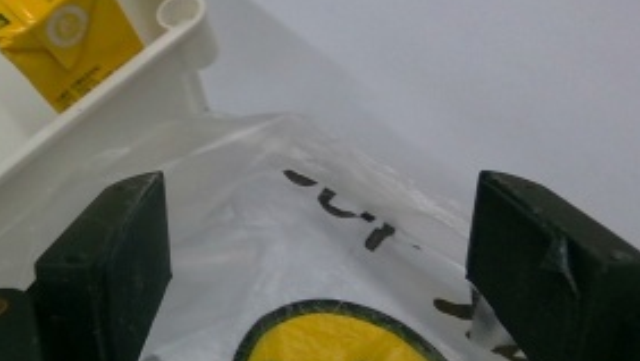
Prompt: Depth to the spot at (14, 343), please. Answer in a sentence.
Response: The z-distance from the camera to the spot at (14, 343) is 5.8 cm.

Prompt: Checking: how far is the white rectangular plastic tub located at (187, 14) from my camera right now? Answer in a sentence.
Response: Measured from the camera, the white rectangular plastic tub located at (187, 14) is 18.9 cm away.

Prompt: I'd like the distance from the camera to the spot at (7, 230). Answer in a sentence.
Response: From the lens, the spot at (7, 230) is about 17.1 cm away.

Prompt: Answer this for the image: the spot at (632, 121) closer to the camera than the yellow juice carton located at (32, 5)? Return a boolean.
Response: false

